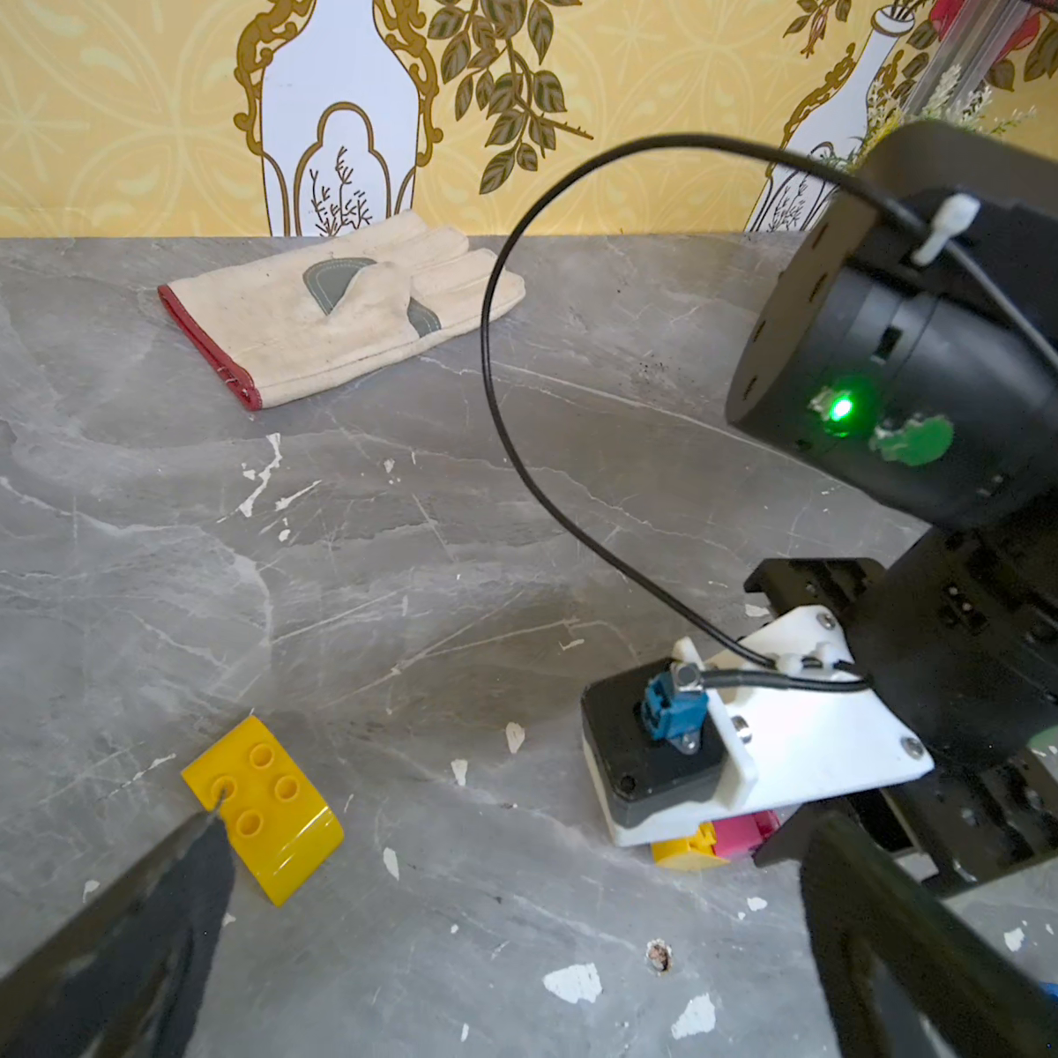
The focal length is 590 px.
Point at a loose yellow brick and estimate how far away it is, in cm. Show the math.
Location: (264, 808)
Opposite edges: (214, 745), (315, 872)
Size in the image = sqrt((315 - 214)**2 + (872 - 745)**2) = 162 px
Real size ~ 6.1 cm
Distance from the camera = focal length * real size / size in the image = 590 * 6.1 / 162 = 22.2 cm
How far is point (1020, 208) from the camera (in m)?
0.103
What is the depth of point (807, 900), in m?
0.093
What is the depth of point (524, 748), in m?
0.275
